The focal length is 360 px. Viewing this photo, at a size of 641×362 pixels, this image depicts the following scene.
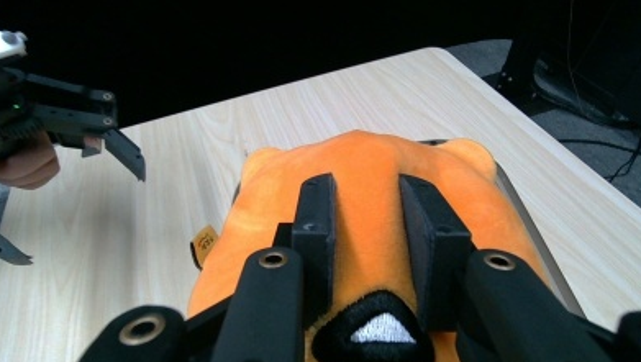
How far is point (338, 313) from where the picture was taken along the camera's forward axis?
0.252ft

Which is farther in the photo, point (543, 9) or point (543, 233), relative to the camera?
point (543, 9)

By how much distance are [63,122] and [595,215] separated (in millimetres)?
463

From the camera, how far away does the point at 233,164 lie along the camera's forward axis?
1.356 feet

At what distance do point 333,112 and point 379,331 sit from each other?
409 millimetres

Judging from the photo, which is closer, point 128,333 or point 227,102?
point 128,333

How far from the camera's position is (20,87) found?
24.6cm

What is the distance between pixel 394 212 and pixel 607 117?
170.1cm

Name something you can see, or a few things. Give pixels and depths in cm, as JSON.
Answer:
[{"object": "orange plush toy", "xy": [368, 195], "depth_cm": 9.4}]

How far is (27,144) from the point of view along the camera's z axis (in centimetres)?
27.4

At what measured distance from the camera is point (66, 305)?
12.40 inches

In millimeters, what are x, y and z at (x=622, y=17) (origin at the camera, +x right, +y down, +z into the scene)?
(1018, -553, 1164)

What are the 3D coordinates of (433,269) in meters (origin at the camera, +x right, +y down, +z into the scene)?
(0.024, 0.018, 0.074)

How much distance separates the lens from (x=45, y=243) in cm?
36.0

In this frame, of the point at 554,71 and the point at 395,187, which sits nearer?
the point at 395,187

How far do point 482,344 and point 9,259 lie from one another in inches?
10.42

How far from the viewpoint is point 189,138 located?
0.45m

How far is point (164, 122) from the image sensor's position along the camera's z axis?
476 millimetres
